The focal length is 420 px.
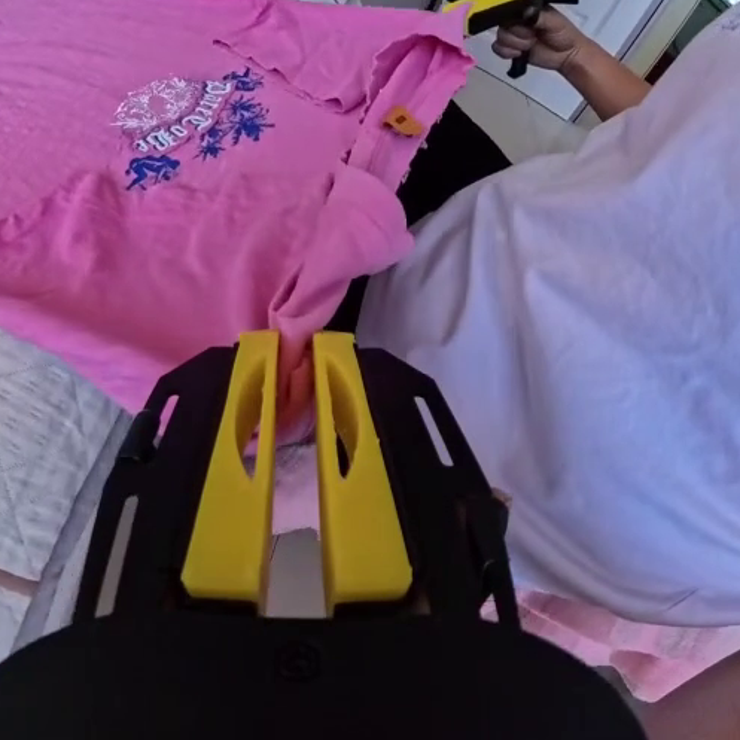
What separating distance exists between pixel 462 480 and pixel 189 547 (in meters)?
0.05

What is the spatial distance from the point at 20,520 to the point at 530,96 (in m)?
2.76

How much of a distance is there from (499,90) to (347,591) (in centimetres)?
258.4

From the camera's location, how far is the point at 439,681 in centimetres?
4.9

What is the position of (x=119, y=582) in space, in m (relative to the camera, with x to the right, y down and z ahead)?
(-0.039, 0.037, 0.056)

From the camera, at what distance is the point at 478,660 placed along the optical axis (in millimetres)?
52

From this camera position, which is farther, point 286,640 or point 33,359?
point 33,359

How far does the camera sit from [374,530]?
0.07 meters

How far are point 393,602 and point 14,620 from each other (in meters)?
0.27

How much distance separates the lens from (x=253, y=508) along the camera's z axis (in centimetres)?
7.3

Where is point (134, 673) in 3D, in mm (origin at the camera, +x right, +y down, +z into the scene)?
(-29, 42, 42)

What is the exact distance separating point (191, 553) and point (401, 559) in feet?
0.12

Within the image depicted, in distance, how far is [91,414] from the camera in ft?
0.83

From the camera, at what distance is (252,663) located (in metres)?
0.05

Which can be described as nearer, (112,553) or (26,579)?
(112,553)

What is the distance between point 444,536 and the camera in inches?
2.90

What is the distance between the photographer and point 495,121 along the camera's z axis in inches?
72.02

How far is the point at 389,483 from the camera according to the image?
8.2 cm

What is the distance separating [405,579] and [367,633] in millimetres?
15

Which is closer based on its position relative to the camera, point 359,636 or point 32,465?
point 359,636

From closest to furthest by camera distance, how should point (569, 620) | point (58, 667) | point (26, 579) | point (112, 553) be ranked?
point (58, 667) → point (112, 553) → point (26, 579) → point (569, 620)

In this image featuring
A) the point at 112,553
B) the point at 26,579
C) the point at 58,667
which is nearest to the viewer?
the point at 58,667

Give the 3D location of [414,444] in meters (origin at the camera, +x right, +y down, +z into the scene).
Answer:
(0.010, 0.016, 0.090)
